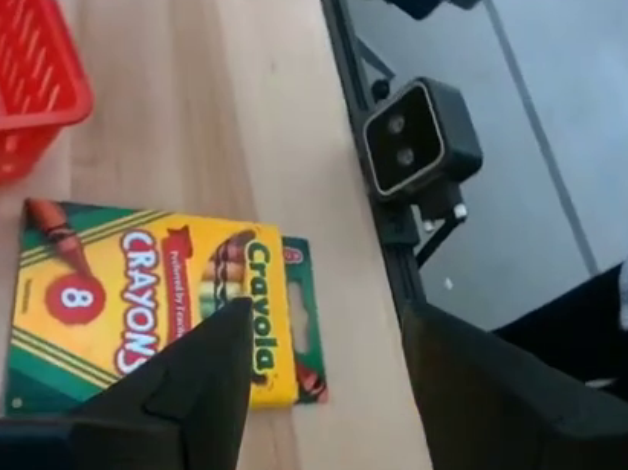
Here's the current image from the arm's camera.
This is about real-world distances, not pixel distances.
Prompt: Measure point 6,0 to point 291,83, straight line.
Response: ~13.2 centimetres

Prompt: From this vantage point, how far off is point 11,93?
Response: ~16.5 centimetres

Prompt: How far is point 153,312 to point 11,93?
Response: ~9.1 centimetres

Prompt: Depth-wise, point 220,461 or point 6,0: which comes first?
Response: Point 220,461

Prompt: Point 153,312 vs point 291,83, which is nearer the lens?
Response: Point 153,312

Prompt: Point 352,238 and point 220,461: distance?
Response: ~16.5 centimetres

